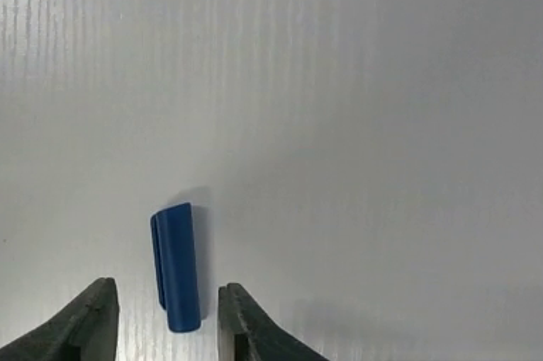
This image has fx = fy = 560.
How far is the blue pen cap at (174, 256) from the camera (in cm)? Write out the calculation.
True span ~ 4.1 cm
Endpoints: (170, 207), (180, 331)
Apparent span = sqrt((180 - 170)**2 + (331 - 207)**2) = 124 px
Depth = focal length * true span / apparent span = 560 * 4.1 / 124 = 18.5 cm
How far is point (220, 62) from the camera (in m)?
0.175
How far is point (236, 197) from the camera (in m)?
0.180
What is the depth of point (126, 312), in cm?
19.3
